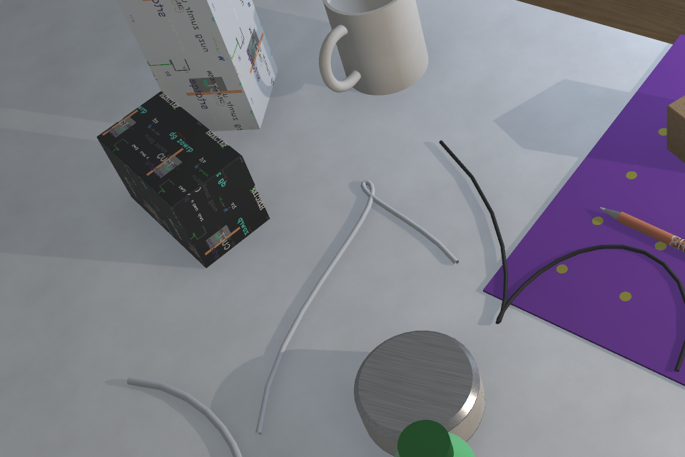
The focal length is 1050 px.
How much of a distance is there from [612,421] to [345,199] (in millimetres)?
291

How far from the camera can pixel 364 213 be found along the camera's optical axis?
84.2 centimetres

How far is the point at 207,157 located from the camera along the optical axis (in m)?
0.818

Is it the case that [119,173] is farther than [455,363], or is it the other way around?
[119,173]

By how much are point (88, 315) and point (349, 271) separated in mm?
217

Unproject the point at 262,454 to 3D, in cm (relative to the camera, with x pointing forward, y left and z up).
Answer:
(72.8, 5.6, -15.7)

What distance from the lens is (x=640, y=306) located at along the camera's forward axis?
2.394ft

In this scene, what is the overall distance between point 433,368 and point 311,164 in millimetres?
263

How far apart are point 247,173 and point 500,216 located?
7.89 inches

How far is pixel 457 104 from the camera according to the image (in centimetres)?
90.3

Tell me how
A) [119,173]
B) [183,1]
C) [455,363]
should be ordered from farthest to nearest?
[119,173] → [183,1] → [455,363]

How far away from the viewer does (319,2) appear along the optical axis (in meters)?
1.040

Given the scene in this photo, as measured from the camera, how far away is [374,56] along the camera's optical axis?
897mm

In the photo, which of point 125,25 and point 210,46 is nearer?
point 210,46

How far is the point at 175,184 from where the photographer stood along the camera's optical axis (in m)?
0.806

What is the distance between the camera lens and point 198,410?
29.89 inches

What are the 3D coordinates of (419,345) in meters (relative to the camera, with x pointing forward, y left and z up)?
(0.713, -0.052, -0.079)
